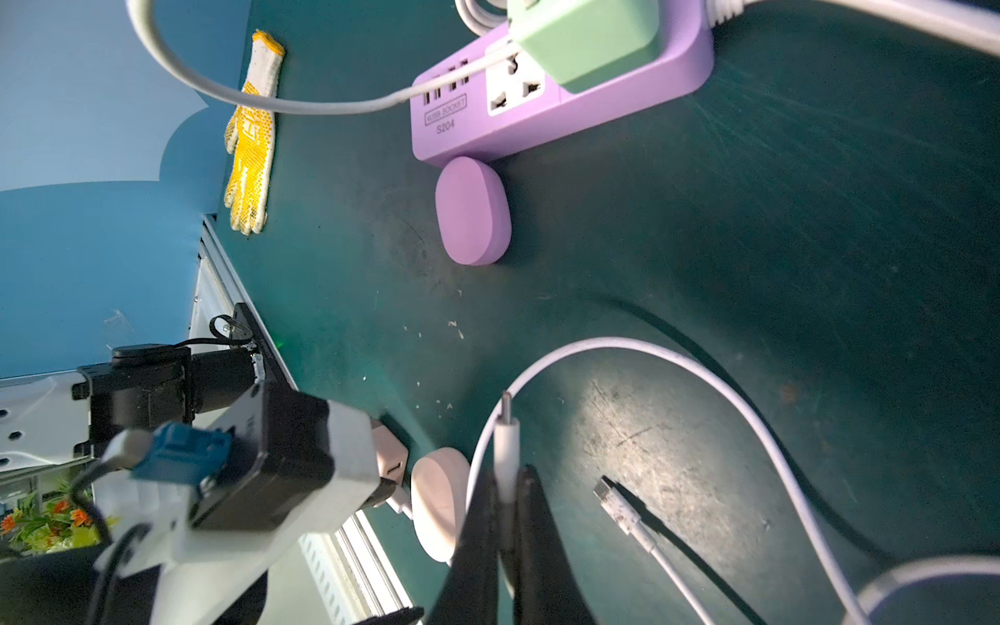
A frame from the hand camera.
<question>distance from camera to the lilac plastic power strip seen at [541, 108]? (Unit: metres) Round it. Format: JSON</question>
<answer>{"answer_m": 0.17}</answer>
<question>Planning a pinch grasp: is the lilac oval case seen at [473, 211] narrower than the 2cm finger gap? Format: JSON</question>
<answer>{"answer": false}</answer>
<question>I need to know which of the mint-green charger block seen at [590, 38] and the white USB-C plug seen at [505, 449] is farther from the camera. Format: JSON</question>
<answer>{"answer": "mint-green charger block"}</answer>
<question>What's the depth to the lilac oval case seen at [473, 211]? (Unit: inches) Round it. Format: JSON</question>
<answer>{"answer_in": 8}</answer>
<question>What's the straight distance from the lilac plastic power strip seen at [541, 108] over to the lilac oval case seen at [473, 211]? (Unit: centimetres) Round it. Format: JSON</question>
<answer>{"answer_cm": 6}</answer>
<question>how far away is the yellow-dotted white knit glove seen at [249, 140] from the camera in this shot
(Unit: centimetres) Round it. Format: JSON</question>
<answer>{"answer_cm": 44}</answer>
